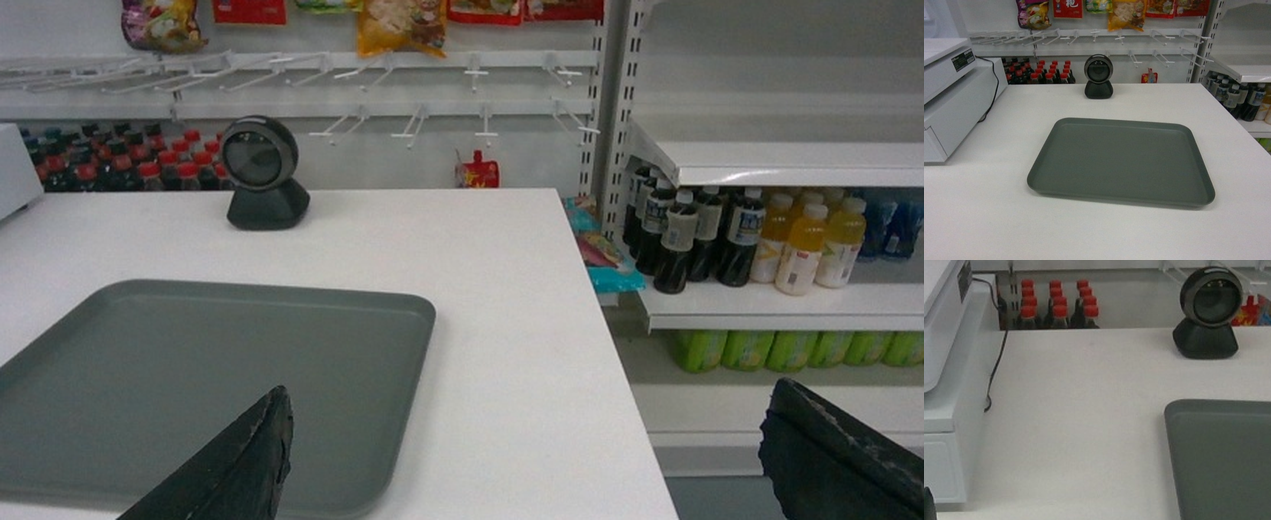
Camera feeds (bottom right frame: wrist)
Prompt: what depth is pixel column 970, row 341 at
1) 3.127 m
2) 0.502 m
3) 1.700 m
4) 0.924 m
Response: 2

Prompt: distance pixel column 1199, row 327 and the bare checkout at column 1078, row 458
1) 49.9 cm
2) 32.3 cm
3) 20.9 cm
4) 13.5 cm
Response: 2

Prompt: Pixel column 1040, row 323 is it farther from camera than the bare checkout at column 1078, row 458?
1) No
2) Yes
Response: 2

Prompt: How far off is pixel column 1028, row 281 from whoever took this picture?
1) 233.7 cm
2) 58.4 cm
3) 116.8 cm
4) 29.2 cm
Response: 3

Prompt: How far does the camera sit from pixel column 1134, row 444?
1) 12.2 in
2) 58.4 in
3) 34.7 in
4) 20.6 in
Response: 4

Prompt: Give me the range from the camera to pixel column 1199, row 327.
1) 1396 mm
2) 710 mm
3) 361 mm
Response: 2

